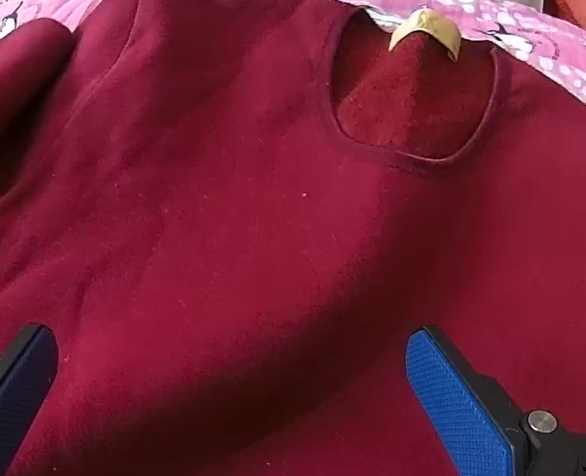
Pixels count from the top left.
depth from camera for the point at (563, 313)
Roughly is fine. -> 13 cm
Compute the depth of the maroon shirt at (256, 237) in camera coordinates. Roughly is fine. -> 15 cm
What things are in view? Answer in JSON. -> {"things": ["maroon shirt", "pink patterned fabric", "two blue and black gripper fingers"]}
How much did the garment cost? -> I can't tell the garment's price from the photo.
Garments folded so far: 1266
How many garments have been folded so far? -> So far, 1266 garments have been folded.
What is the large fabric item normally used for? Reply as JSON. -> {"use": "worn on the upper body as clothing"}
